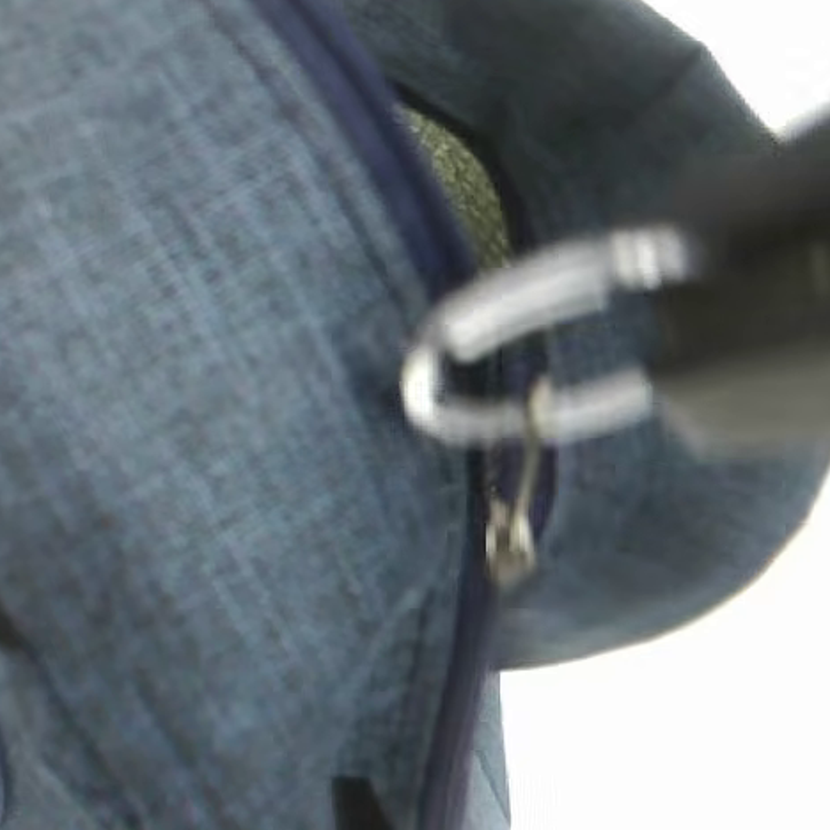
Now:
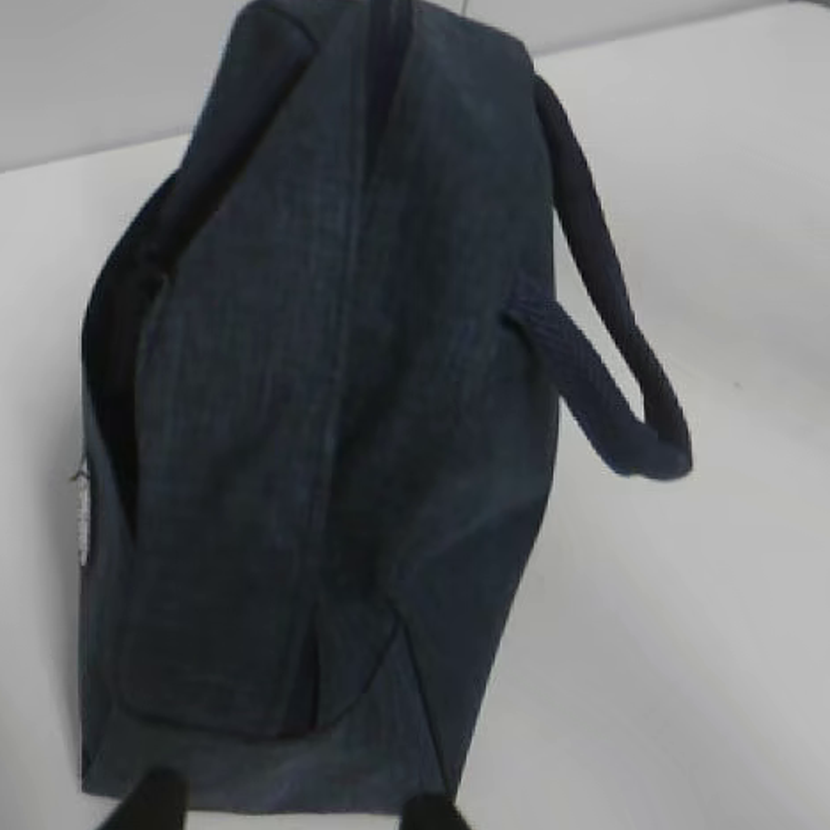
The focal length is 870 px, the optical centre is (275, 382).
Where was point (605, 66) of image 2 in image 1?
out of view
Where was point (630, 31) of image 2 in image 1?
out of view
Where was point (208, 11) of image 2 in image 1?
out of view
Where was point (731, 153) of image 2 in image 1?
out of view
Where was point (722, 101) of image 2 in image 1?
out of view
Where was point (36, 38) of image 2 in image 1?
out of view
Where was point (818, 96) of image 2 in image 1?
out of view
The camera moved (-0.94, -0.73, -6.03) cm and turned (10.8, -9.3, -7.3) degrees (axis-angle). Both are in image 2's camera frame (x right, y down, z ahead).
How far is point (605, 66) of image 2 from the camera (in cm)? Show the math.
In image 1: out of view, so can't triangulate
Depth ≈ 68.5 cm
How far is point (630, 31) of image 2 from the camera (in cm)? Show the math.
In image 1: out of view, so can't triangulate
Depth ≈ 70.5 cm
